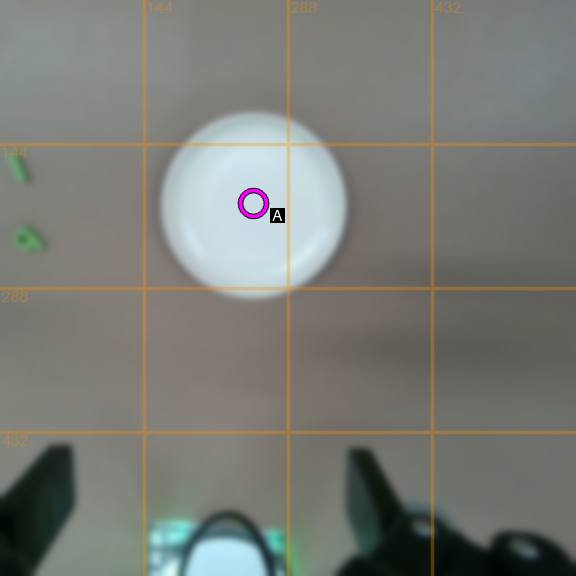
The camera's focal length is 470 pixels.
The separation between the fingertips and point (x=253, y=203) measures 38.8 centimeters.
